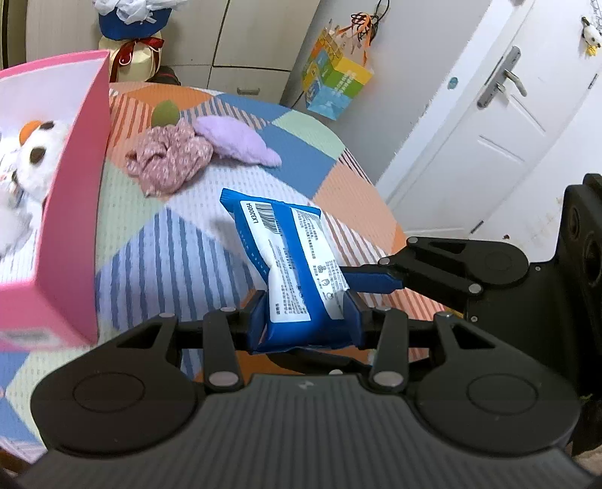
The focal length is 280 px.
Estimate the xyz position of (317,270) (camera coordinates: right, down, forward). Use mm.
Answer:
(8, 23, 164)

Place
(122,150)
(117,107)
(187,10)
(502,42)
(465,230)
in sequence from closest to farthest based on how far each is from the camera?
(122,150) → (117,107) → (502,42) → (187,10) → (465,230)

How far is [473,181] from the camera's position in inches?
36.98

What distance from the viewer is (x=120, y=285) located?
193 mm

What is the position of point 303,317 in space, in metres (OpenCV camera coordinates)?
(0.000, 0.044, 0.140)

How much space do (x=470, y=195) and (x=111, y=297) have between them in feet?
3.99

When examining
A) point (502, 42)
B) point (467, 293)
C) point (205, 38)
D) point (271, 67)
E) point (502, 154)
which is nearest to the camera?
point (467, 293)

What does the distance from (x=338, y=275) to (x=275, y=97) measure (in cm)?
115.2

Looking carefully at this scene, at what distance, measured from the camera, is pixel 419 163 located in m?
0.76

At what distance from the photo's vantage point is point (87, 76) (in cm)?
21.3

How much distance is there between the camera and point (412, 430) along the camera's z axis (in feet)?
0.14

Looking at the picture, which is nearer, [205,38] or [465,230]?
[205,38]

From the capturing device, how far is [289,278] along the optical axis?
152mm

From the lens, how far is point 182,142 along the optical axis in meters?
0.27

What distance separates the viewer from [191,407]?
1.91 inches

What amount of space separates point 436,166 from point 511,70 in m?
0.40

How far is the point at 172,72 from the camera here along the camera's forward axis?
72.0 cm

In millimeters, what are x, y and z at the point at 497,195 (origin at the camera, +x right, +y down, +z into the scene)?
(950, -180, 1134)

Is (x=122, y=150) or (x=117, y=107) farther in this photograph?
(x=117, y=107)

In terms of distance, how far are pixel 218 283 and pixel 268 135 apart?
253 mm

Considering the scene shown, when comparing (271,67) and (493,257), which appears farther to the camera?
(271,67)

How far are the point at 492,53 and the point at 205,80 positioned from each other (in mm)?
949

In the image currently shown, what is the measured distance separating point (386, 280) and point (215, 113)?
14.59 inches
